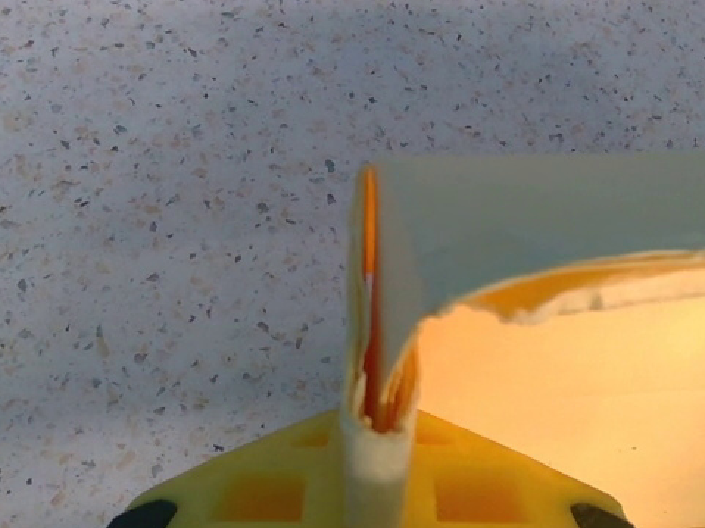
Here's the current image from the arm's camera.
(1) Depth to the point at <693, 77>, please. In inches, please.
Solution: 8.9 in
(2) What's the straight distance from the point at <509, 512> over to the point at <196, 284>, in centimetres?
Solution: 12.7 cm
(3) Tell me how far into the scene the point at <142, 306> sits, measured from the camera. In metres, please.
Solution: 0.171 m
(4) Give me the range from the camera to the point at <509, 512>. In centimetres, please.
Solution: 6.9 cm
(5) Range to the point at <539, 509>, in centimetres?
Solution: 6.3 cm
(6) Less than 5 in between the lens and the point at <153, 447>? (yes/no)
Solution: No
